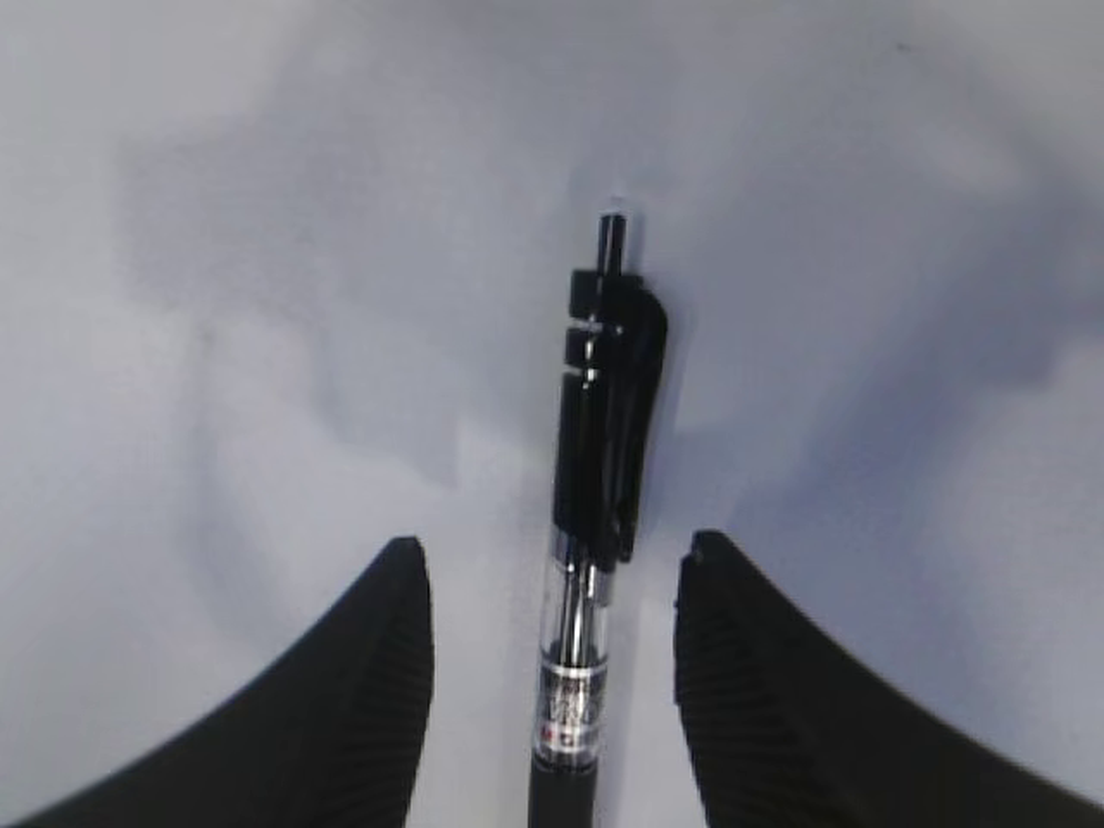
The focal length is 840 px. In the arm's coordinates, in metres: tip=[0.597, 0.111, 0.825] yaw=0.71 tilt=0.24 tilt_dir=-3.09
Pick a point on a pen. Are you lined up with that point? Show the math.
Pen: at (618, 323)
Spot straight below the gripper: (566, 507)
Gap right in the image ≈ 0.008 m
Gap up in the image ≈ 0.030 m
Image right, in the arm's axes = (cos(yaw), sin(yaw)) = (cos(0.71), sin(0.71)) = (0.758, 0.652)
Image up, in the arm's axes = (-sin(yaw), cos(yaw)) = (-0.652, 0.758)
Move = gap right × image right + gap up × image up = 0.008 × (0.758, 0.652) + 0.030 × (-0.652, 0.758) = (-0.013, 0.028) m
Target = tip + move = (0.597, 0.111) + (-0.013, 0.028) = (0.584, 0.139) m
Length of the move = √((-0.013)² + 0.028²) = 0.031 m
Lined up (within 0.02 m)? 0.031 ≥ 0.02, so no
